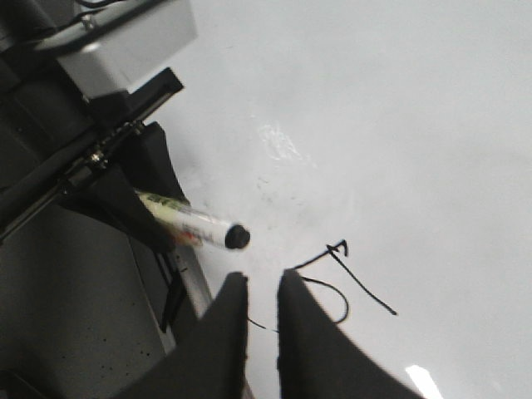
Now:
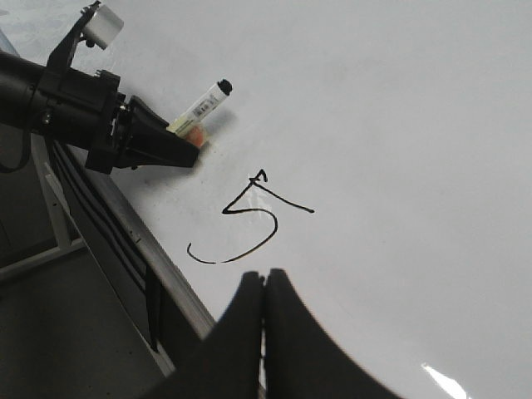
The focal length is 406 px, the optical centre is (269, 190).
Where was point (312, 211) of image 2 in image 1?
[395, 313]
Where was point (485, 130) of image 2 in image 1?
out of view
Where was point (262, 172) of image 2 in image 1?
[343, 243]
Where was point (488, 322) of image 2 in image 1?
out of view
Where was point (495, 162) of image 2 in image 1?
out of view
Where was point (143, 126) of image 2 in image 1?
moved
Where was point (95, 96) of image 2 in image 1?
moved
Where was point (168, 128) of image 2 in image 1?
moved
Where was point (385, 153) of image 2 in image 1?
[503, 279]
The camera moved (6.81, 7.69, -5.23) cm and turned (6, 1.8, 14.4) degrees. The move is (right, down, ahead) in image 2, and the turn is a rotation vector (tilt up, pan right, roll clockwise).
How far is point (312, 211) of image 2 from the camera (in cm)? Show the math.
Same point in image 1: (395, 313)
Lens distortion: small
With the camera's turn undone = (395, 313) rotated by (-6, -1.8, -14.4) degrees = (418, 324)
Shift in y = 324 - 211 = 113 px
Pixels from centre = 324 - 190 = 134 px
Depth = (focal length × move down - pixels from centre × move ahead) / shift = (406 × 7.69 - 134 × (-5.23)) / 113 = (3122.14 - (-700.82)) / 113 = 3822.96 / 113 = 33.8 cm
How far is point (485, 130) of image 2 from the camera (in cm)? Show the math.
Same point in image 1: out of view, so can't triangulate
Estimated depth ≈ 29.5 cm
